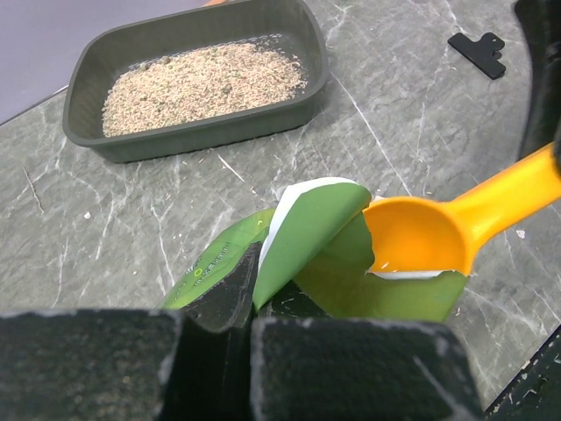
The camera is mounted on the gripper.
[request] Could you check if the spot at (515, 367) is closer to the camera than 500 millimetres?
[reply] yes
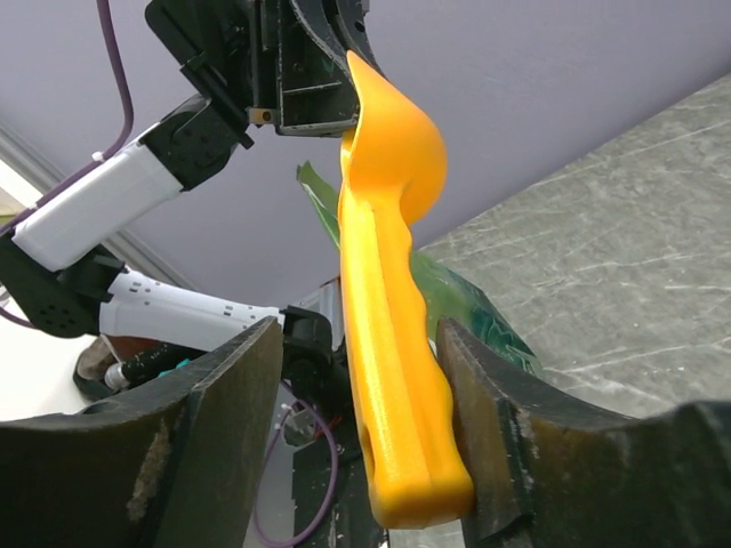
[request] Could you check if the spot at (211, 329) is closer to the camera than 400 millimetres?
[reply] no
